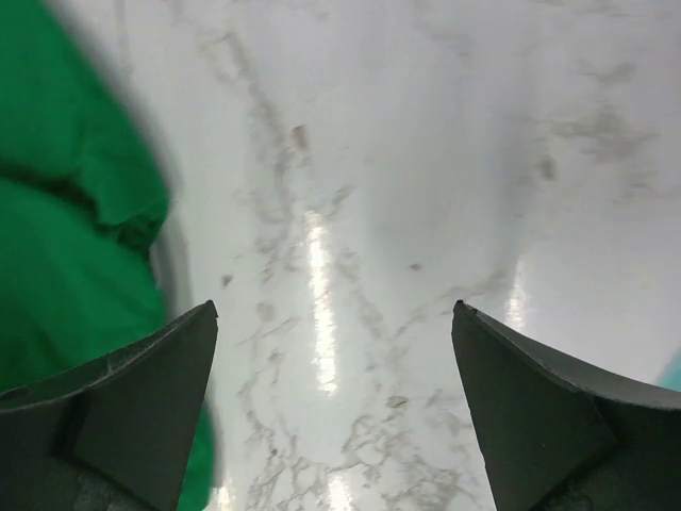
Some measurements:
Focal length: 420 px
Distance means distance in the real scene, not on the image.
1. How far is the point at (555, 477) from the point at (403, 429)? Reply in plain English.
Roughly 178 millimetres.
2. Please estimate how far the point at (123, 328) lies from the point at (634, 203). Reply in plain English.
289 millimetres or so.
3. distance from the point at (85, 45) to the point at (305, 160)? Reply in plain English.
Just about 164 millimetres.
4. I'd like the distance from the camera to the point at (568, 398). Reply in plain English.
Approximately 75 millimetres.
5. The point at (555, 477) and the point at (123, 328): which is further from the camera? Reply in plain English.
The point at (123, 328) is further away.
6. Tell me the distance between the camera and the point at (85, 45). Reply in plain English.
It's 260 millimetres away.
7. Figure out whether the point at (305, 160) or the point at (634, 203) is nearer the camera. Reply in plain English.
The point at (634, 203) is closer to the camera.
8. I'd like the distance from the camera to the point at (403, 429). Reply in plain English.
Maybe 247 millimetres.
